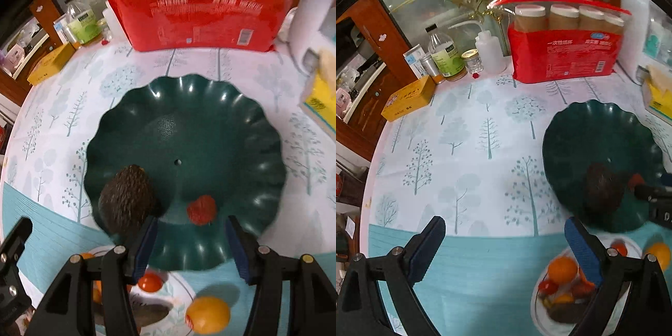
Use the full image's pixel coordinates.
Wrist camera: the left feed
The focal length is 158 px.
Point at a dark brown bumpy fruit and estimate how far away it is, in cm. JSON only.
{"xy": [128, 199], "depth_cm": 13.2}
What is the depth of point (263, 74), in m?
0.212
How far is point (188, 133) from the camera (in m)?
0.191
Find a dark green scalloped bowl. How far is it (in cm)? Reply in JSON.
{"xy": [216, 124], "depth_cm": 19.1}
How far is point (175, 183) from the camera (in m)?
0.182
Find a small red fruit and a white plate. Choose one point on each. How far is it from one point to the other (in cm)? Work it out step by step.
Small red fruit: at (201, 209), depth ≈ 15.0 cm
White plate: at (180, 310), depth ≈ 16.1 cm
Gap across the image ≈ 15.4 cm
Depth gap = 16.1 - 15.0 = 1.1 cm
Straight-line distance = √(gap across the image² + depth gap²) = √(15.4² + 1.1²) = 15.4 cm
